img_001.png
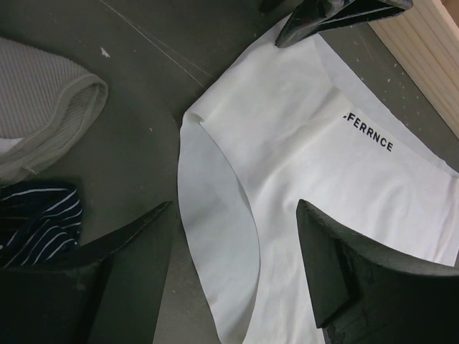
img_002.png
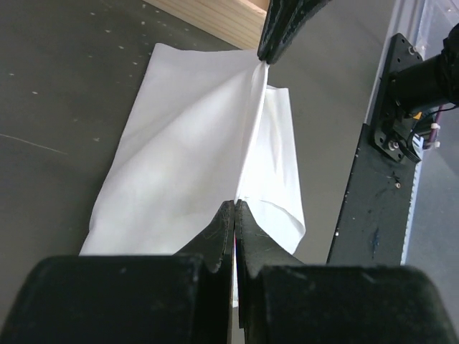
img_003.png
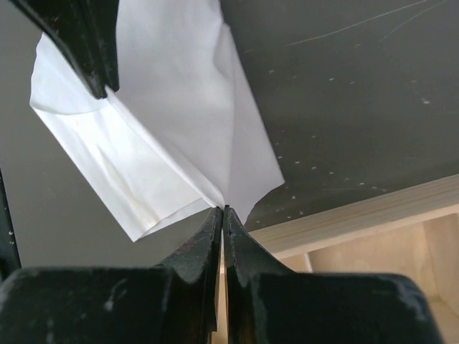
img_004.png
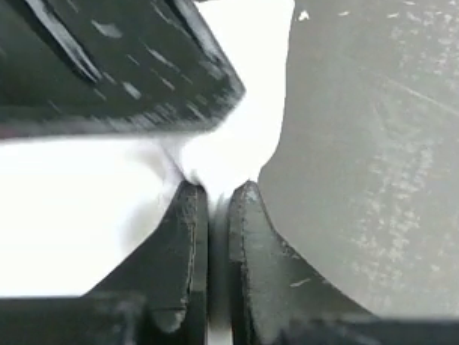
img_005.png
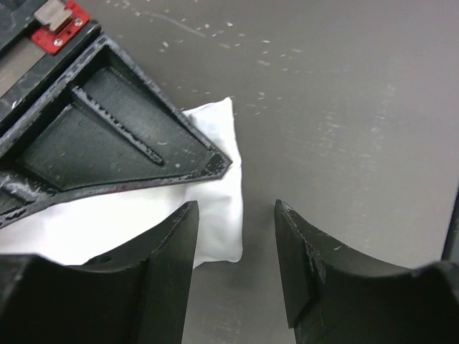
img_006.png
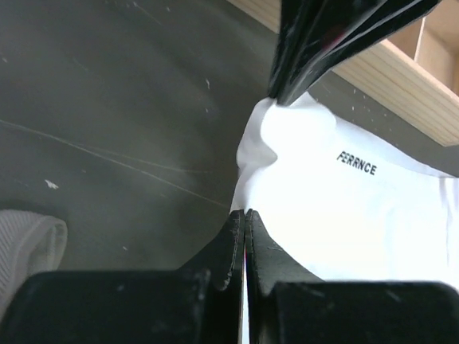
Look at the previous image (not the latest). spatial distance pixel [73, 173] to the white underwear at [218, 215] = 7.4 centimetres.
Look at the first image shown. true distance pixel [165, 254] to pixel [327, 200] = 14.6 centimetres.
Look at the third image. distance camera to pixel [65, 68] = 23.4 centimetres.
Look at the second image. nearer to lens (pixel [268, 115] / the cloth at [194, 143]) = The cloth at [194, 143].
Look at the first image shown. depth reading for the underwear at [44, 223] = 14.4 centimetres.
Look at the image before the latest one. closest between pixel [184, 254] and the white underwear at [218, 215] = Pixel [184, 254].
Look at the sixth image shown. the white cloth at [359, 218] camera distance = 24.7 centimetres.
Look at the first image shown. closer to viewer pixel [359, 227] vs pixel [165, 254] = Pixel [165, 254].
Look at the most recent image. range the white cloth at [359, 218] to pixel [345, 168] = 4.3 centimetres.
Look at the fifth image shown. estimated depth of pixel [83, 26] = 9.5 centimetres.
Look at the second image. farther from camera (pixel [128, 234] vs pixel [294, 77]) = Pixel [294, 77].
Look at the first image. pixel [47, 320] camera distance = 5.6 centimetres.
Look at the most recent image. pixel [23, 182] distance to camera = 16.4 centimetres.
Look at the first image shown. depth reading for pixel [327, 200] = 22.7 centimetres.
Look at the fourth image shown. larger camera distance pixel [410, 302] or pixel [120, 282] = Pixel [410, 302].
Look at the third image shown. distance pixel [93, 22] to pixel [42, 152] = 20.3 centimetres.
